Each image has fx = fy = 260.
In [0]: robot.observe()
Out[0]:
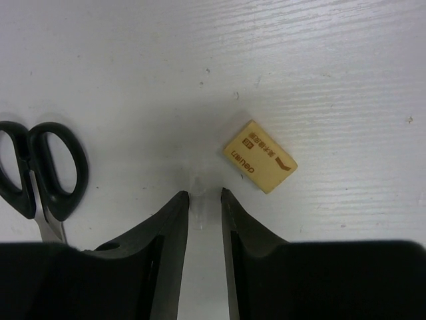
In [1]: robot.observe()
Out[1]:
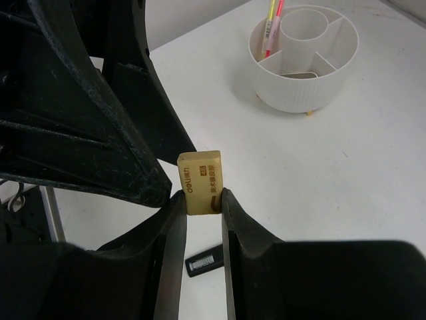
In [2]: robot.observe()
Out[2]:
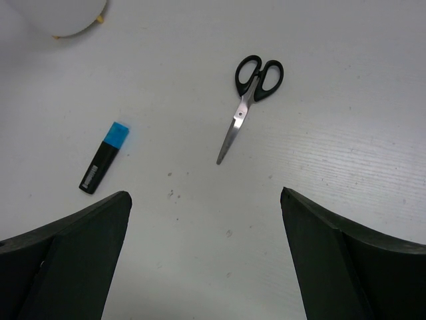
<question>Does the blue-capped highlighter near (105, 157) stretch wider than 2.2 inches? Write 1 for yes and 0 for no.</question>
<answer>0</answer>
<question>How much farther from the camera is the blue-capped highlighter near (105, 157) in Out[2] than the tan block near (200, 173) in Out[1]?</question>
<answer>8.8 inches.</answer>
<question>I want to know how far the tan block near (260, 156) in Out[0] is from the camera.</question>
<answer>5.1 inches.</answer>
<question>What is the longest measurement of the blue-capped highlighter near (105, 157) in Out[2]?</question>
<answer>4.1 inches.</answer>
